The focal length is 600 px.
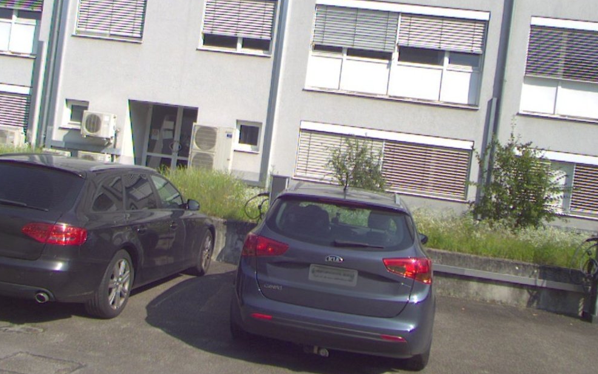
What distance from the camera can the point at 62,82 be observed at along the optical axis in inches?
614

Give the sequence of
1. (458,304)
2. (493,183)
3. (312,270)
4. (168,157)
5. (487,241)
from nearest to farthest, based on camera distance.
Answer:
(312,270)
(458,304)
(487,241)
(493,183)
(168,157)

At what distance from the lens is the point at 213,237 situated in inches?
343

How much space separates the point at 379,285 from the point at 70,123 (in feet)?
43.3

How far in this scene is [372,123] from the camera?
49.2ft

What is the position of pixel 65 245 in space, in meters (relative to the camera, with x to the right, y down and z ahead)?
(-2.02, 0.49, 5.08)

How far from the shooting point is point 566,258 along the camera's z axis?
32.0ft

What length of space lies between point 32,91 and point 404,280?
13956 mm

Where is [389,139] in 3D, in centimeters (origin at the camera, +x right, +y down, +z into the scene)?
(225, -114, 1503)

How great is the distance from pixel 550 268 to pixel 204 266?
207 inches

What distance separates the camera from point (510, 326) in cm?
787

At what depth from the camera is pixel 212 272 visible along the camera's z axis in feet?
28.3

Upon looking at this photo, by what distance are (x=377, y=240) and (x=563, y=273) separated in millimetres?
5583

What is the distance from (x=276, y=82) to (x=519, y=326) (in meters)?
9.04

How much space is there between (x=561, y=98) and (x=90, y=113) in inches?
461

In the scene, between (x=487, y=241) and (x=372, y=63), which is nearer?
(x=487, y=241)

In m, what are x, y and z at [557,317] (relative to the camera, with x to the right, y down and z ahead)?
(3.73, 1.81, 8.91)

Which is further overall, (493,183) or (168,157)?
(168,157)

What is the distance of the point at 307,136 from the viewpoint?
598 inches

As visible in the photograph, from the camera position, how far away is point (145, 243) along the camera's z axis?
6016 mm

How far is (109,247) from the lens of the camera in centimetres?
533

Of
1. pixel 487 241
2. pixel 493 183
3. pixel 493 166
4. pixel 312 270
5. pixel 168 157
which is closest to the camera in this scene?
pixel 312 270
